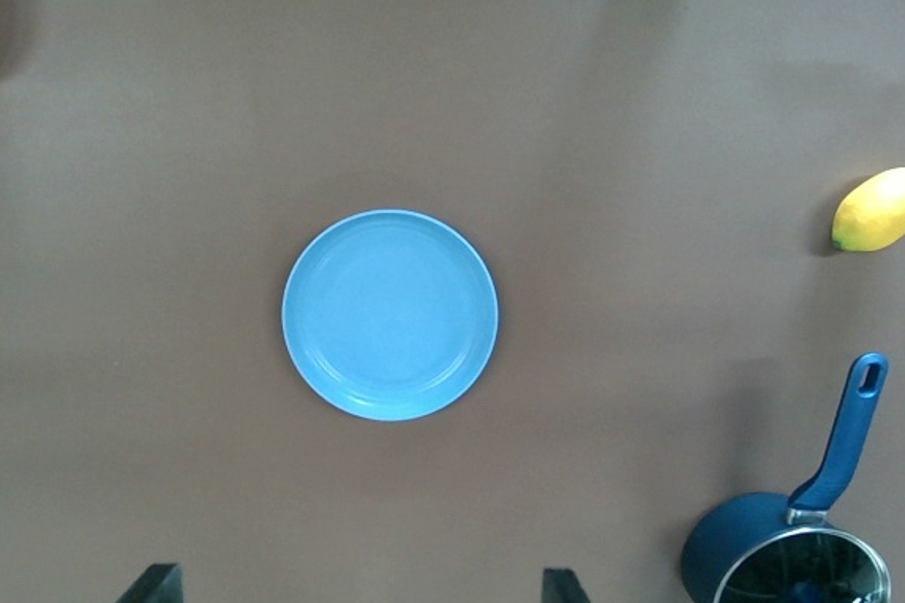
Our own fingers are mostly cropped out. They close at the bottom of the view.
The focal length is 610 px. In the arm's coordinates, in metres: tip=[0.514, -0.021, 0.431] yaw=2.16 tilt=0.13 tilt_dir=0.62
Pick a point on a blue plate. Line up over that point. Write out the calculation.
Blue plate: at (392, 307)
Going straight down, the gripper lands at: (390, 312)
Gap right in the picture: about 0.002 m
Gap up in the picture: about 0.005 m
Picture right, in the arm's axes = (cos(yaw), sin(yaw)) = (cos(2.16), sin(2.16)) = (-0.556, 0.831)
Picture up, in the arm's axes = (-sin(yaw), cos(yaw)) = (-0.831, -0.556)
Move = gap right * picture right + gap up * picture up = 0.002 * (-0.556, 0.831) + 0.005 * (-0.831, -0.556) = (-0.005, -0.001) m
Goal = tip + move = (0.514, -0.021) + (-0.005, -0.001) = (0.509, -0.022) m
Length of the move = sqrt((-0.005)^2 + (-0.001)^2) = 0.005 m
Lined up already (within 0.02 m)? 0.005 < 0.02, so yes
